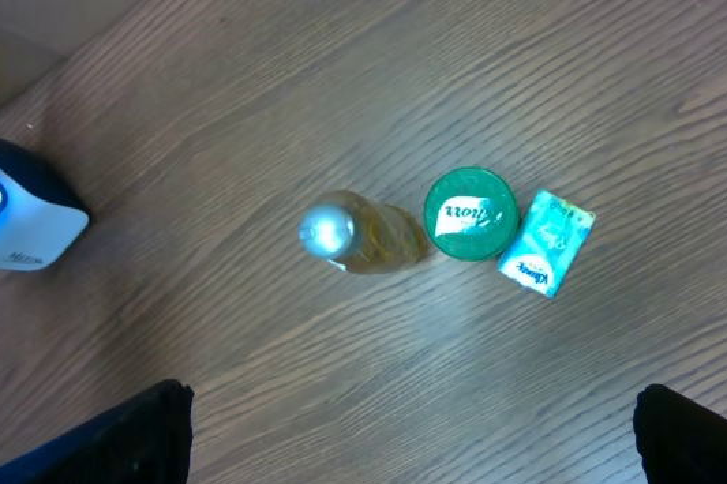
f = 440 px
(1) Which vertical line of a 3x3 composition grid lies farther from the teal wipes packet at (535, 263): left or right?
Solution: left
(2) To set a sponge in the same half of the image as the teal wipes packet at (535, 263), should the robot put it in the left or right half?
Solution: right
